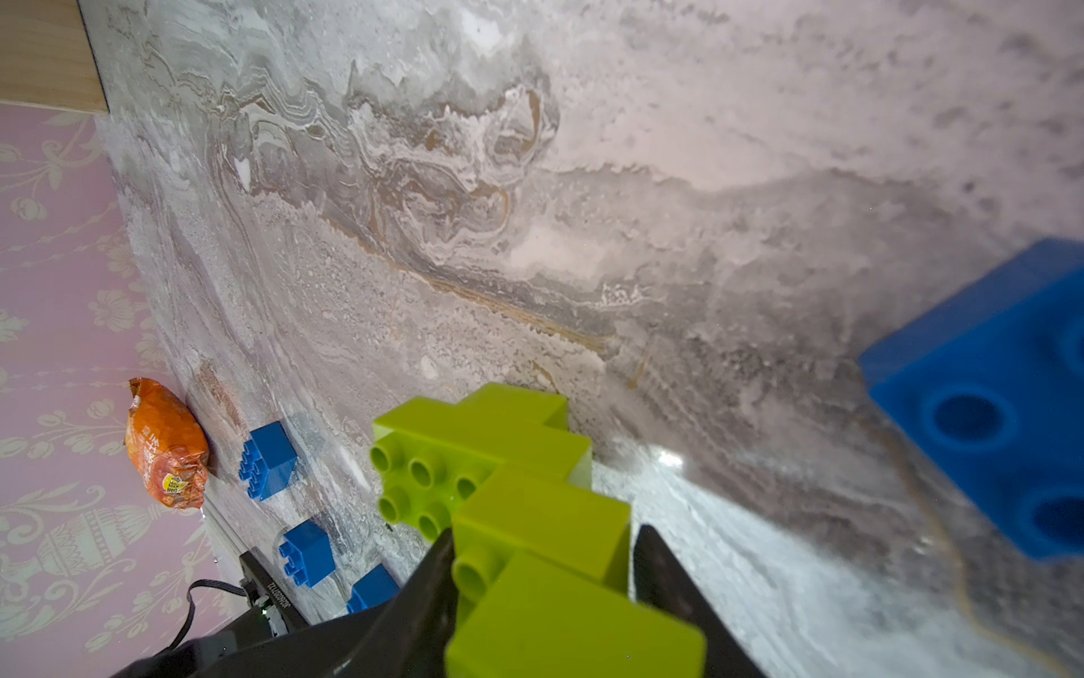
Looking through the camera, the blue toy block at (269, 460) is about 0.279 meters away.
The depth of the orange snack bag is 0.431 meters.
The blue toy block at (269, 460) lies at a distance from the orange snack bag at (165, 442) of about 0.275 meters.
